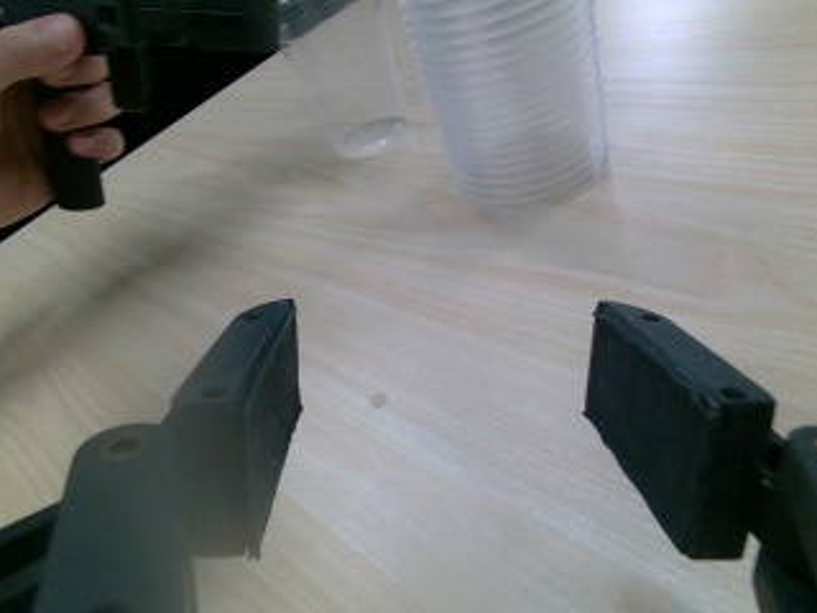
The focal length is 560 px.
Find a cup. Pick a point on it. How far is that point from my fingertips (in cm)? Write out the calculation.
Where the fingertips would meet: pixel (438, 348), depth: about 11.2 cm
Cup: pixel (333, 31), depth: about 28.5 cm
Ahead = object depth - fingertip depth = 28.5 - 11.2 = 17.3 cm
Right of the fingertips: about -4.0 cm
Down from the fingertips: about -15.1 cm
Straight-line distance = sqrt(ahead^2 + right^2 + down^2) = sqrt(17.3^2 + (-4.0)^2 + (-15.1)^2) = 23.3 cm
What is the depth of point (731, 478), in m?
0.072
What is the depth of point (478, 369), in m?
0.186
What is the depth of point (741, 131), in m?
0.228
